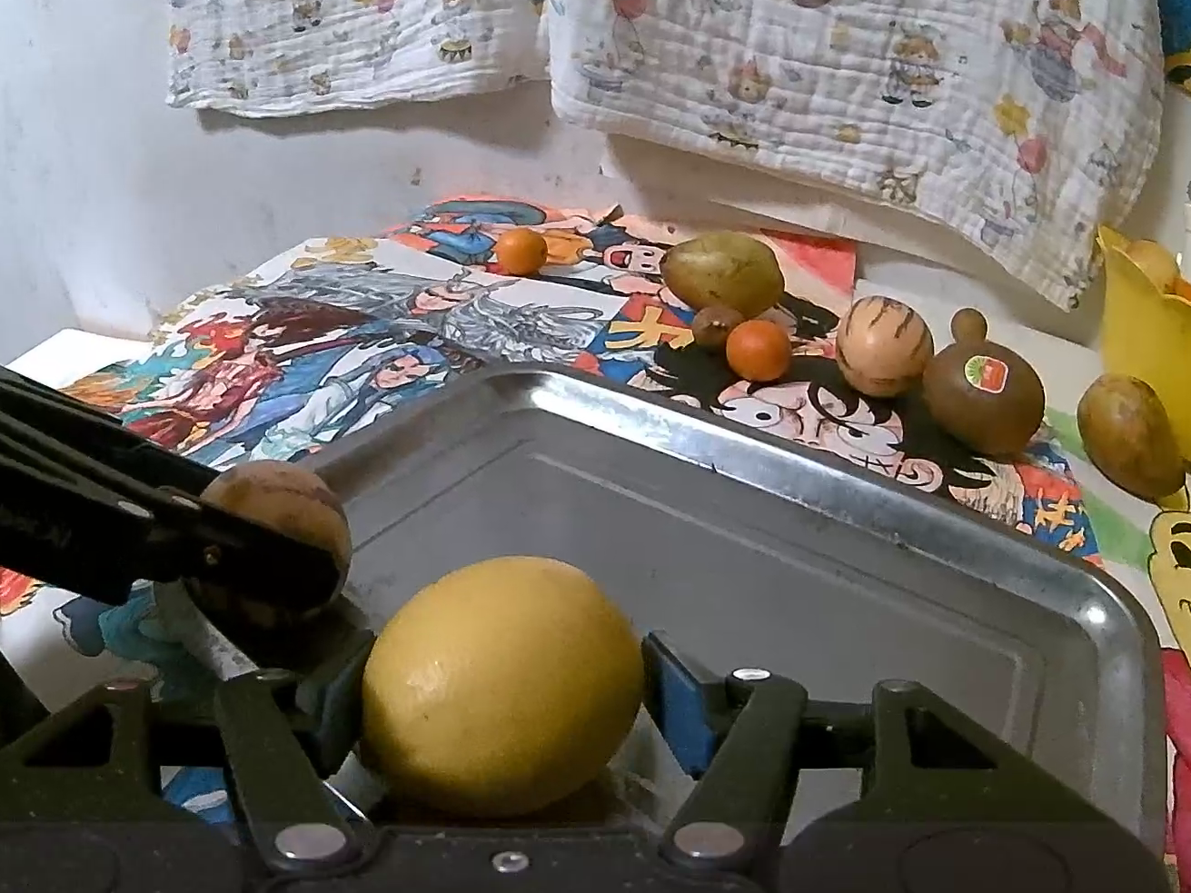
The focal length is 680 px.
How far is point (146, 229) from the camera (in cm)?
85.9
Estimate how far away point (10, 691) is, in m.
0.172
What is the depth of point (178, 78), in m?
0.653
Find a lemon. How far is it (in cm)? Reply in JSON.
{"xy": [505, 681], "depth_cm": 10.7}
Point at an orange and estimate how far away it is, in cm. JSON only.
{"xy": [758, 349], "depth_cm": 32.1}
